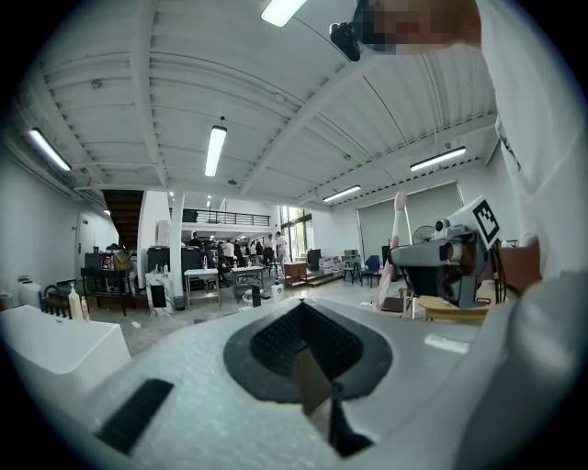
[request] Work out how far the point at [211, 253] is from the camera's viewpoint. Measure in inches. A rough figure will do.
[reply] 135 inches.
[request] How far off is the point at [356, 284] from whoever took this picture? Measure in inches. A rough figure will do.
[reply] 150 inches.
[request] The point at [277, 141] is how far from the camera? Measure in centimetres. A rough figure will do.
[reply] 188 centimetres.
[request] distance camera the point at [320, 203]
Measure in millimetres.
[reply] 5264 millimetres.
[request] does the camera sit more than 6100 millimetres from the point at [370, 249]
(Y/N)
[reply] N.
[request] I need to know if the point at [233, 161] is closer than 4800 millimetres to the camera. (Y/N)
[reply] Y.
